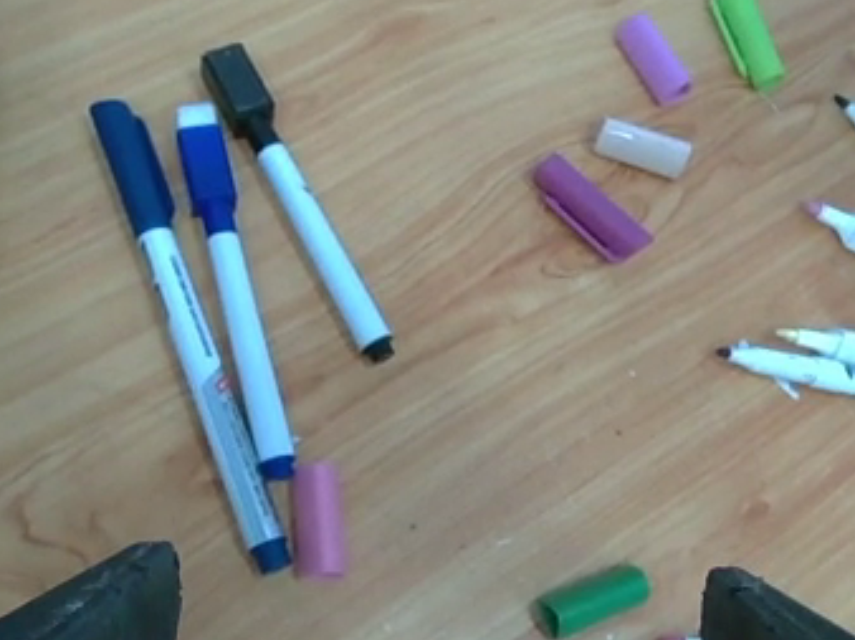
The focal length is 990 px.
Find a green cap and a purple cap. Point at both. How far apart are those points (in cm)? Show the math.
Green cap: at (737, 13), depth ≈ 34.5 cm
Purple cap: at (567, 190), depth ≈ 30.8 cm
Gap in the image plane ≈ 9.7 cm
Depth gap = 34.5 - 30.8 = 3.7 cm
Distance = sqrt(gap in the image plane^2 + depth gap^2) = sqrt(9.7^2 + 3.7^2) = 10.4 cm
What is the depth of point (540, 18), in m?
0.33
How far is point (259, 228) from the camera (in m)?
0.29
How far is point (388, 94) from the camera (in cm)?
31.2
